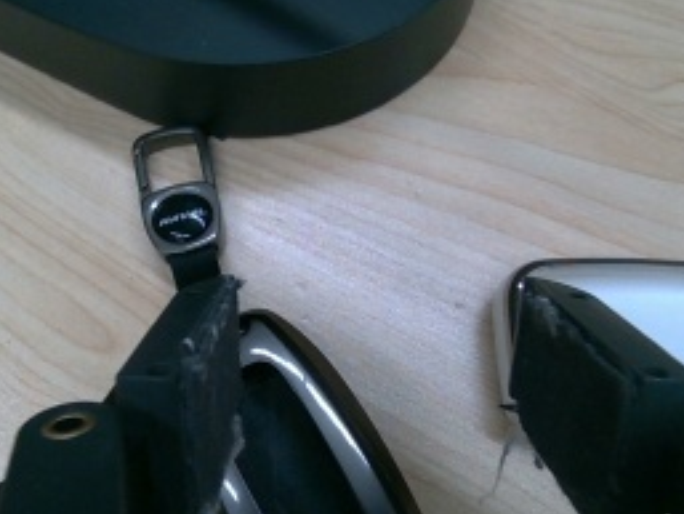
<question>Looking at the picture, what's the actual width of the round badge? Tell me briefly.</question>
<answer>About 1.5 cm across.</answer>
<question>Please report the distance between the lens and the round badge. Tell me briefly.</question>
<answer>Maybe 15.0 cm.</answer>
